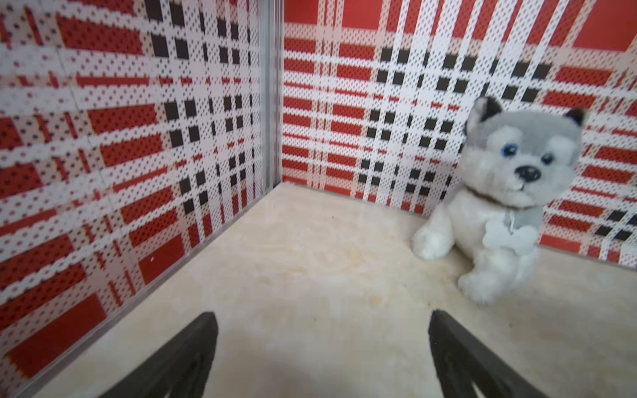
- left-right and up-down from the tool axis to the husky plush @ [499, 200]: right 20.8 centimeters; down 3.4 centimeters
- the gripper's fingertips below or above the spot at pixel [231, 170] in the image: below
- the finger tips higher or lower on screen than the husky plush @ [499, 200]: lower
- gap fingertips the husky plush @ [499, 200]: 27.0 centimeters
